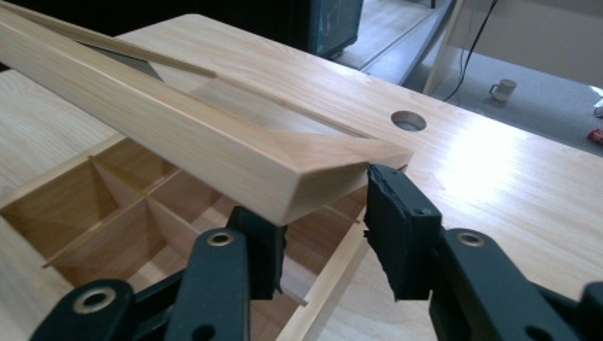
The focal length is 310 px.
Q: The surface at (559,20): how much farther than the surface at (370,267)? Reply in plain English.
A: It's 0.931 m farther away.
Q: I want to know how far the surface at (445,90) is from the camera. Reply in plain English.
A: Around 1.802 m.
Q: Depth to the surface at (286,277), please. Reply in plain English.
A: That's 0.260 m.
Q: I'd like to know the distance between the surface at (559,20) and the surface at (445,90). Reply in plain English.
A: About 0.631 m.
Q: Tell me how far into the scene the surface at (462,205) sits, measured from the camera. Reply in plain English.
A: About 0.332 m from the camera.
